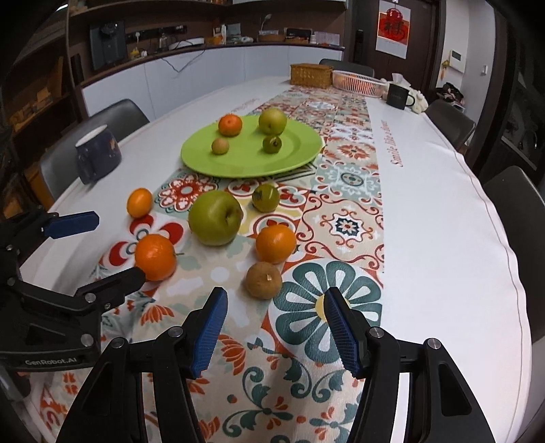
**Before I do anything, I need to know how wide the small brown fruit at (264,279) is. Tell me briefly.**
Just about 27 millimetres.

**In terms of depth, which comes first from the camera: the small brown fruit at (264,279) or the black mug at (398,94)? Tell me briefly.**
Looks like the small brown fruit.

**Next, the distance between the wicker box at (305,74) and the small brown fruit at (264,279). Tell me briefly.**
Close to 874 millimetres.

